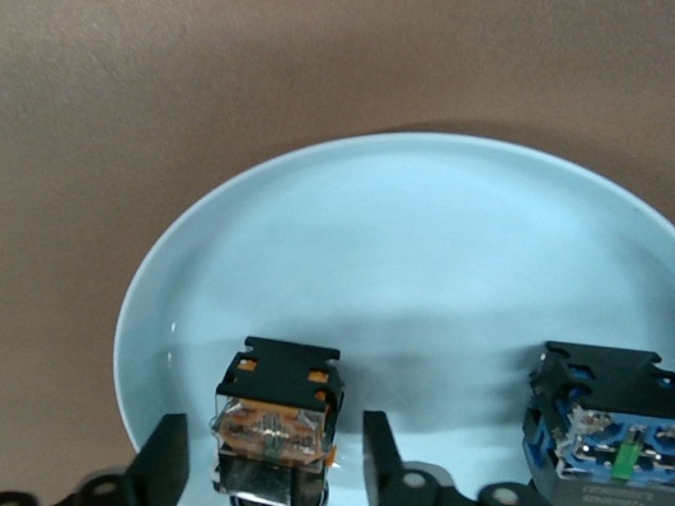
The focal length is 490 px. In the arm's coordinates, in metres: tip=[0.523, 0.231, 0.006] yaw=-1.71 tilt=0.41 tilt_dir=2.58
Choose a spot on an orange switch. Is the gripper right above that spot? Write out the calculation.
Orange switch: pixel (276, 426)
Going straight down, the gripper lands at: (276, 437)
Offset right in the image ≈ 0.004 m
Offset up in the image ≈ 0.020 m
Image right, in the arm's axes = (cos(yaw), sin(yaw)) = (cos(-1.71), sin(-1.71)) = (-0.139, -0.990)
Image up, in the arm's axes = (-sin(yaw), cos(yaw)) = (0.990, -0.139)
Move = offset right × image right + offset up × image up = 0.004 × (-0.139, -0.990) + 0.020 × (0.990, -0.139) = (0.019, -0.007) m
New position = tip + move = (0.523, 0.231) + (0.019, -0.007) = (0.542, 0.224) m
Distance to move = √(0.019² + (-0.007)²) = 0.02025 m
Lined up (within 0.02 m)? 0.02025 ≥ 0.02, so no
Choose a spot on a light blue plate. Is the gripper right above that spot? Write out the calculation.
Light blue plate: pixel (431, 247)
Going straight down, the gripper lands at: (276, 437)
Offset right in the image ≈ 0.045 m
Offset up in the image ≈ 0.067 m
Image right, in the arm's axes = (cos(yaw), sin(yaw)) = (cos(-1.71), sin(-1.71)) = (-0.139, -0.990)
Image up, in the arm's axes = (-sin(yaw), cos(yaw)) = (0.990, -0.139)
Move = offset right × image right + offset up × image up = 0.045 × (-0.139, -0.990) + 0.067 × (0.990, -0.139) = (0.060, -0.054) m
New position = tip + move = (0.523, 0.231) + (0.060, -0.054) = (0.583, 0.177) m
Distance to move = √(0.060² + (-0.054)²) = 0.081 m
Lined up (within 0.02 m)? 0.081 ≥ 0.02, so no
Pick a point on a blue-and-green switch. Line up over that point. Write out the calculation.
Blue-and-green switch: pixel (615, 450)
Going straight down, the gripper lands at: (276, 437)
Offset right in the image ≈ 0.096 m
Offset up in the image ≈ 0.024 m (as if seen from straight overhead; perspective puts the point's pixel below the landing spot)
Image right, in the arm's axes = (cos(yaw), sin(yaw)) = (cos(-1.71), sin(-1.71)) = (-0.139, -0.990)
Image up, in the arm's axes = (-sin(yaw), cos(yaw)) = (0.990, -0.139)
Move = offset right × image right + offset up × image up = 0.096 × (-0.139, -0.990) + 0.024 × (0.990, -0.139) = (0.010, -0.098) m
New position = tip + move = (0.523, 0.231) + (0.010, -0.098) = (0.533, 0.133) m
Distance to move = √(0.010² + (-0.098)²) = 0.099 m
Lined up before moving (within 0.02 m)? 0.099 ≥ 0.02, so no
